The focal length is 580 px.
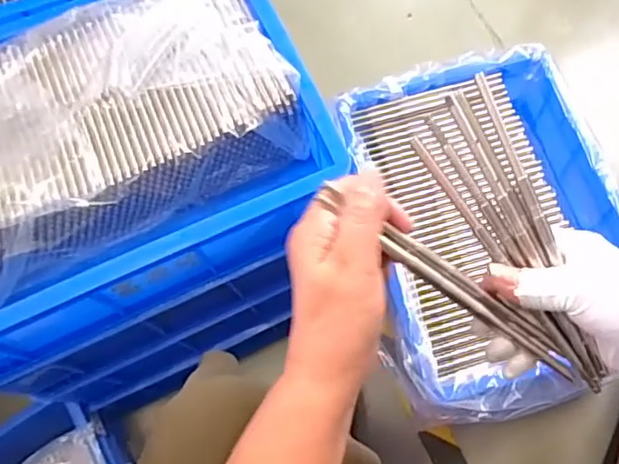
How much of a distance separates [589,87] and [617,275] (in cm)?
77.1

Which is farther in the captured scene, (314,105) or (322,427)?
(314,105)

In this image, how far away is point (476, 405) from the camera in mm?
600

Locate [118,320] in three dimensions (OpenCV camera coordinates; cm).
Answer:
(-18.7, 8.7, 61.3)

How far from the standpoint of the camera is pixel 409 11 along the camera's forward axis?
1067 mm

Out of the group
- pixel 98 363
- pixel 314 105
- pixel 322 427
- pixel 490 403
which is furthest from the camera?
pixel 98 363

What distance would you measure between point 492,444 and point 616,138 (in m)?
0.57

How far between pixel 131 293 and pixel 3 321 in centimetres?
10.5

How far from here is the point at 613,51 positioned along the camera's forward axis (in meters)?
1.00

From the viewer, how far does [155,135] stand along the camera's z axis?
0.56m

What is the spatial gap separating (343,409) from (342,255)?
0.302 ft

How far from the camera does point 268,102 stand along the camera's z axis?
55.1 centimetres

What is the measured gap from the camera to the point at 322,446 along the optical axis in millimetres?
325

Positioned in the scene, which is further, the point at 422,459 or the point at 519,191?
the point at 422,459

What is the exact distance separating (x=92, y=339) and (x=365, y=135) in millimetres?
388

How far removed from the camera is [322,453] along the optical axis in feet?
1.07

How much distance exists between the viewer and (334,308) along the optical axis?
1.035 feet

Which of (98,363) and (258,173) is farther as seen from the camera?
(98,363)

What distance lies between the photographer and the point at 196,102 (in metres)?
0.57

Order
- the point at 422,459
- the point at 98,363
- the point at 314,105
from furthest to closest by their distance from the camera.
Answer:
the point at 422,459, the point at 98,363, the point at 314,105

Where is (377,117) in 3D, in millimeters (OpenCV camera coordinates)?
(89, -147, 738)

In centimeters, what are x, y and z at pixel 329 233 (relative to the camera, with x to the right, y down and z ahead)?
(1.2, 0.1, 32.7)

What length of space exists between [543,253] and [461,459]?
516 mm
